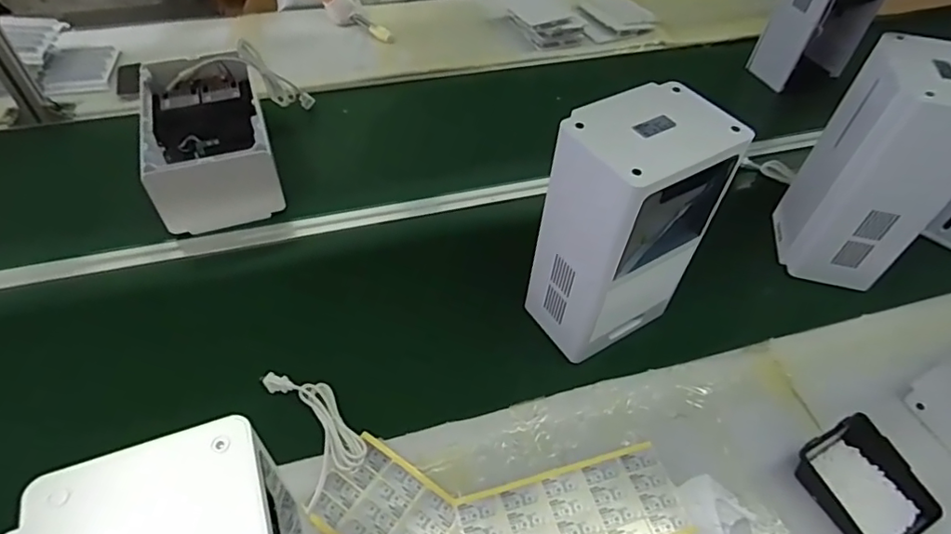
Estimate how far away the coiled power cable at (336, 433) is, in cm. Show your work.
Edges: (269, 372), (315, 503)
Actual size: about 18.3 cm
Size in pixels = sqrt((315 - 269)^2 + (503 - 372)^2) = 139 px
Focal length: about 550 px
Distance = focal length * actual size / size in pixels = 550 * 18.3 / 139 = 72.4 cm
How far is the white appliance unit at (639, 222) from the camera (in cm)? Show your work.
Edges: (691, 88), (557, 347)
Actual size: about 39.9 cm
Size in pixels = sqrt((691 - 557)^2 + (347 - 88)^2) = 292 px
Distance = focal length * actual size / size in pixels = 550 * 39.9 / 292 = 75.2 cm
